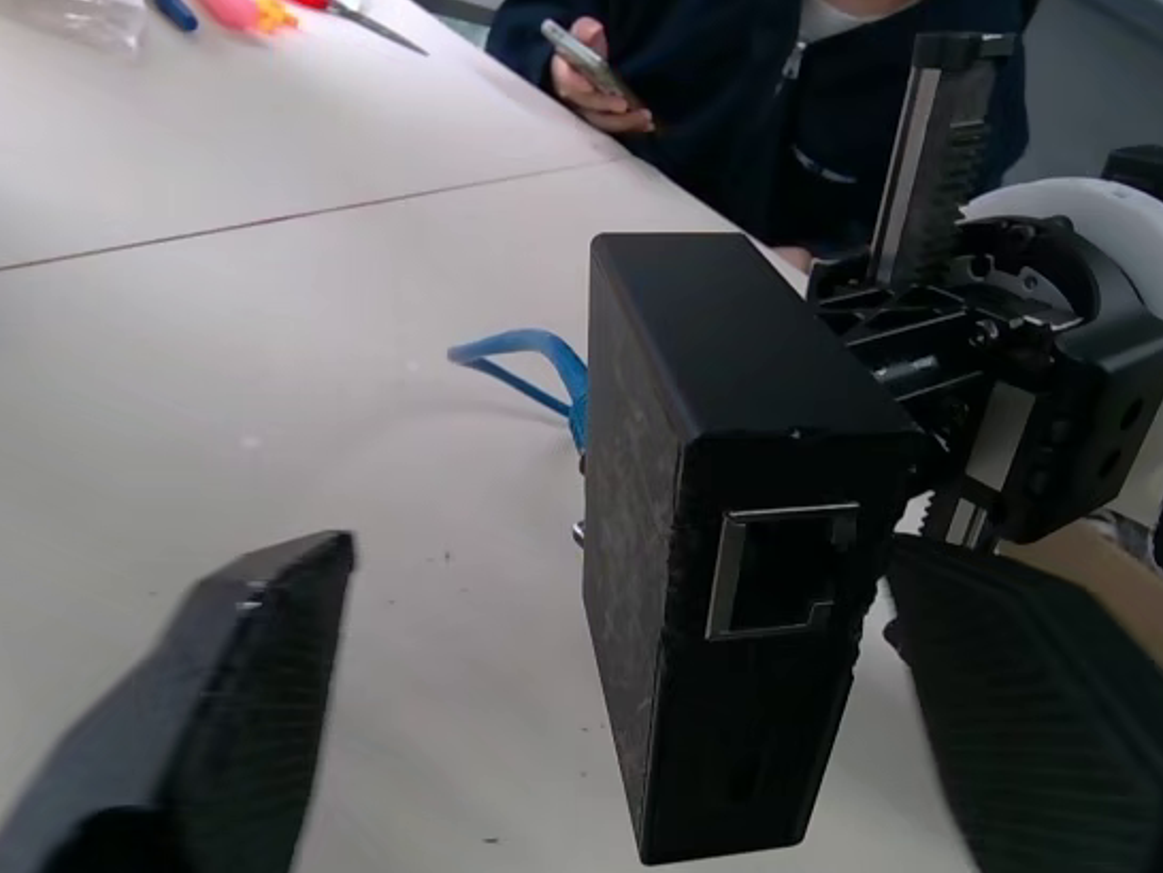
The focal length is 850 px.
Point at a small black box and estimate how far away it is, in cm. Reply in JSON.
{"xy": [750, 456], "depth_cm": 8.2}
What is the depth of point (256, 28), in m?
0.48
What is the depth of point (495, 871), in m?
0.18
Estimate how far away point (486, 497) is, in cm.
26.9
